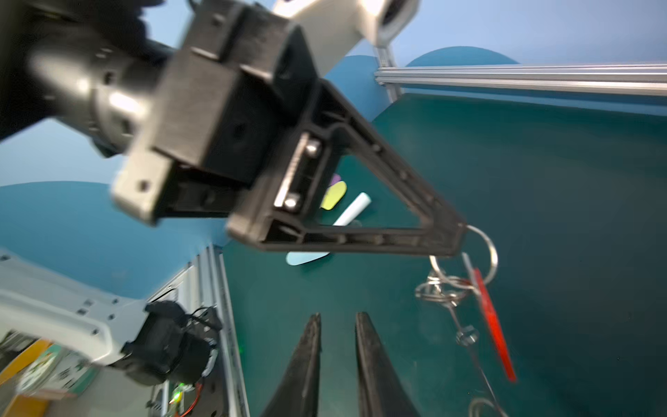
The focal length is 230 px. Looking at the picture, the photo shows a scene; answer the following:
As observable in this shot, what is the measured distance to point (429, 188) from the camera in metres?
0.091

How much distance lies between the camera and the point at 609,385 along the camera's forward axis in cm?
21.1

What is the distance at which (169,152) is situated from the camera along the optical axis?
6.2cm

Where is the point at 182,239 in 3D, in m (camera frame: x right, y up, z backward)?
(-0.416, -0.125, -0.635)

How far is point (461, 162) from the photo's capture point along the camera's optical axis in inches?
18.17

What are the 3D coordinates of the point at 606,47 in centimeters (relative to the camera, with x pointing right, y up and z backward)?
(41.5, 20.3, -35.6)

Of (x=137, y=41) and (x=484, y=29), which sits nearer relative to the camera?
(x=137, y=41)

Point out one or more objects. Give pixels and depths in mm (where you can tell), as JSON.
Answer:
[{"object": "green mat", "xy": [541, 181], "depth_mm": 363}, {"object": "red tag", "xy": [494, 325]}]

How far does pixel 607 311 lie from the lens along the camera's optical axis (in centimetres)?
24.1

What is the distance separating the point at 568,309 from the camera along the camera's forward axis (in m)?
0.255

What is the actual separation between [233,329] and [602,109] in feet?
2.454

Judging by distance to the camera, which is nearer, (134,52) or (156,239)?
(134,52)

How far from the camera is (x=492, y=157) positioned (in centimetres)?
43.7

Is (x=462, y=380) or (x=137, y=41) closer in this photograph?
(x=137, y=41)

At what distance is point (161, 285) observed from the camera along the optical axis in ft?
2.131

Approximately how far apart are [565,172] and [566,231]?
10.4cm

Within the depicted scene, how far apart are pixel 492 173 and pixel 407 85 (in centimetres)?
42.1

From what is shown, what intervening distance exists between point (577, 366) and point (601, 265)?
113mm
